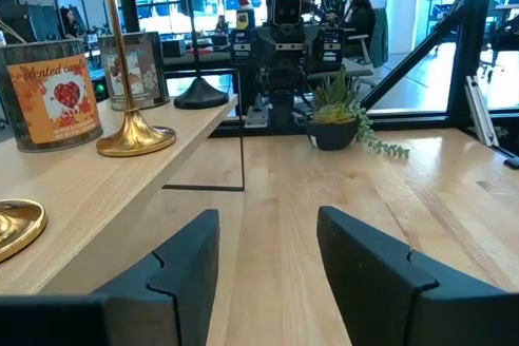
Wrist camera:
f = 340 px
Relative to my gripper, is the gold candle stick holder at <138, 139> on the left or the right?
Left
The gold candle stick holder at <138, 139> is how far from the camera?
Around 272mm
